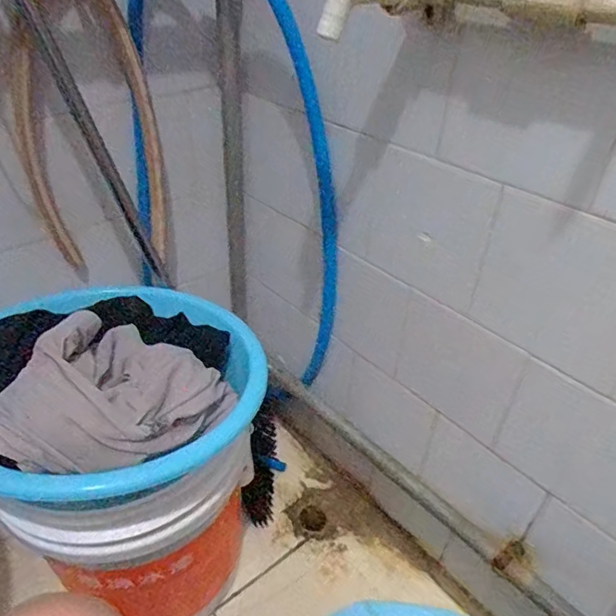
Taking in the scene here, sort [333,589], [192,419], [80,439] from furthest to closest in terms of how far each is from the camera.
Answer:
[333,589], [192,419], [80,439]

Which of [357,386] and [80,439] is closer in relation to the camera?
[80,439]

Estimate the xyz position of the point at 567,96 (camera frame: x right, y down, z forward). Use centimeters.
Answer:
(19.6, -16.1, 41.4)

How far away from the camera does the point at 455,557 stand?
0.78 meters

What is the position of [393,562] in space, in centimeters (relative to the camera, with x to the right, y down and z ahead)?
(13.3, 40.1, 79.8)

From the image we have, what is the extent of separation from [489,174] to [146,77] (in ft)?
1.46

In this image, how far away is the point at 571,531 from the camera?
58.3 centimetres

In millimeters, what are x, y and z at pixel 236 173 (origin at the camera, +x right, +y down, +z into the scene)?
(-109, -203, 777)

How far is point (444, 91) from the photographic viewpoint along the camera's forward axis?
1.615 ft

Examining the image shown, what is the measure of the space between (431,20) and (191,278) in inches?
20.82

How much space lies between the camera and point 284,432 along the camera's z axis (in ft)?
3.20

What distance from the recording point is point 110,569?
21.00 inches

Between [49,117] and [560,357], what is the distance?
0.62m

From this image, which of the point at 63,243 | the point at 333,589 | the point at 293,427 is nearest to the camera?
the point at 63,243

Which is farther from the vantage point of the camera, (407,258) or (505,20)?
(407,258)

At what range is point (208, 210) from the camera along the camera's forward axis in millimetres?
809

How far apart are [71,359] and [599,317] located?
465 millimetres

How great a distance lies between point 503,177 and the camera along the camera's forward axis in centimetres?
48.1

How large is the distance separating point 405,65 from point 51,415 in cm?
45.1

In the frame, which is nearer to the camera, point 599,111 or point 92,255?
point 599,111

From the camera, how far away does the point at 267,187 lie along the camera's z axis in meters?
0.78

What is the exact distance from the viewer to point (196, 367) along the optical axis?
50.5 centimetres

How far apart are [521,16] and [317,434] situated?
2.409 ft
